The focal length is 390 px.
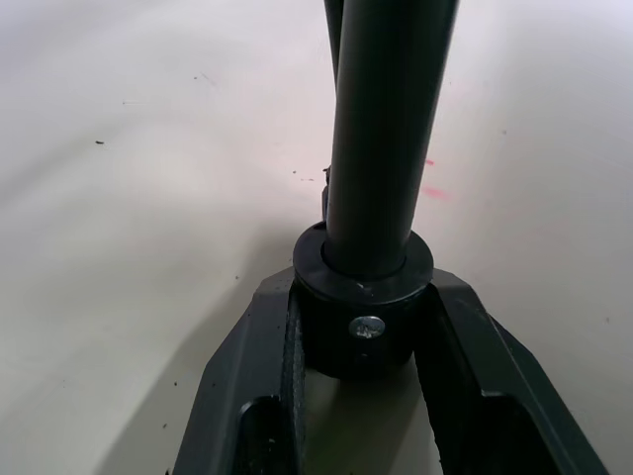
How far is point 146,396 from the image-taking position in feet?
0.29

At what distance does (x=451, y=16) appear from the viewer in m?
0.06

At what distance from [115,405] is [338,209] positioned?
0.223 ft

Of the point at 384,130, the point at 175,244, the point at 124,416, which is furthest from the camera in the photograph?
the point at 175,244

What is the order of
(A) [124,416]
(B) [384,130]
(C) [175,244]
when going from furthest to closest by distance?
(C) [175,244] > (A) [124,416] > (B) [384,130]

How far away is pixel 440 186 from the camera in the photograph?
139 millimetres

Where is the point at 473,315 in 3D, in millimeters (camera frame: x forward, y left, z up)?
(69, -28, -14)

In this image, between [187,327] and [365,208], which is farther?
[187,327]

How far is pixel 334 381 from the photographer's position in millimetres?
91

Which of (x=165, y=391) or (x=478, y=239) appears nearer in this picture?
(x=165, y=391)

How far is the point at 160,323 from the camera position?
0.330ft

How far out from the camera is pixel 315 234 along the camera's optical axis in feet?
0.28

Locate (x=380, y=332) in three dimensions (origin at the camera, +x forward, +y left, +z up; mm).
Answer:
(74, -12, -18)

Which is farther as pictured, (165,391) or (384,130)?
(165,391)

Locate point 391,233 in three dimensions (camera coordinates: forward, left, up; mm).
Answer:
(69, -13, 0)

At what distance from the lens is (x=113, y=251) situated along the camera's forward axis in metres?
0.11

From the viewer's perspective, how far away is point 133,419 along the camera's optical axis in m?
0.09

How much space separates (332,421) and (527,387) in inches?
1.70

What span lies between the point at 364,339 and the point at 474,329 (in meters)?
0.02

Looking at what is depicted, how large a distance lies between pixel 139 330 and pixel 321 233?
5.4 centimetres

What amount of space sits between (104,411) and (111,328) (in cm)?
2.1

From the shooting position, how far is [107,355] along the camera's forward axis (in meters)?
0.09
